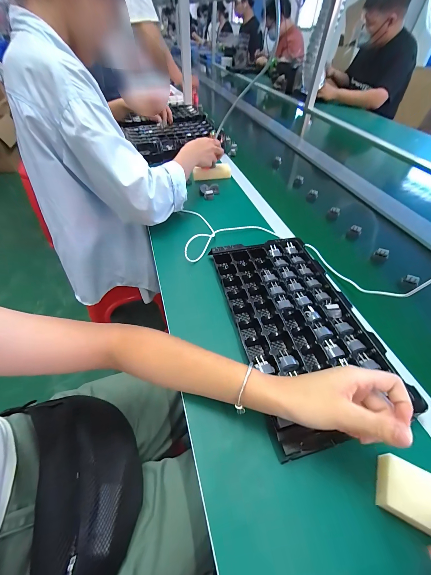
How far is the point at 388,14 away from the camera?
112.7 cm

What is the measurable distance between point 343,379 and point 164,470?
359 millimetres

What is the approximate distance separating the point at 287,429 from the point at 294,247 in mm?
345

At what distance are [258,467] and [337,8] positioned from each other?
1.602 meters

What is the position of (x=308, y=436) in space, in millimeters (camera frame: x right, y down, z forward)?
(108, 174, 277)

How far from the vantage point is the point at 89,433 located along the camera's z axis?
0.362 m

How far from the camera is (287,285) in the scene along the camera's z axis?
1.443 ft

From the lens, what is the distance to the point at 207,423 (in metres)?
0.311

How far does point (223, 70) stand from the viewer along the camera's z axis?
2046mm

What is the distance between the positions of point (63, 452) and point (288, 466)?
1.012ft

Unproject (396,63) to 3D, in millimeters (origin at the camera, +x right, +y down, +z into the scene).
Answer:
(920, -1138, 1207)

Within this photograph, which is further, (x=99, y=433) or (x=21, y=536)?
(x=99, y=433)

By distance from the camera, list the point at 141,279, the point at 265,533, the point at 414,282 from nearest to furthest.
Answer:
the point at 265,533
the point at 414,282
the point at 141,279

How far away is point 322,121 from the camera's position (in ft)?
4.677

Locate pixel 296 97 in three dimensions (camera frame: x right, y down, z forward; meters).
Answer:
(0.497, -1.166, 1.456)

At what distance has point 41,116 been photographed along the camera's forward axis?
1.465ft

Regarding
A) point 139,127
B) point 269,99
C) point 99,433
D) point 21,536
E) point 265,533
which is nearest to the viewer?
point 265,533

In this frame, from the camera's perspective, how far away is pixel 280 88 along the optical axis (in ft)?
5.009

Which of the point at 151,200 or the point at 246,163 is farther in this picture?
the point at 246,163

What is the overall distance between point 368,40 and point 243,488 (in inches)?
75.61

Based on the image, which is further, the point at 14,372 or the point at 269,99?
the point at 269,99

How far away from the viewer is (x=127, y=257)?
26.97 inches

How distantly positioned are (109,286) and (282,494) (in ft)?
2.073
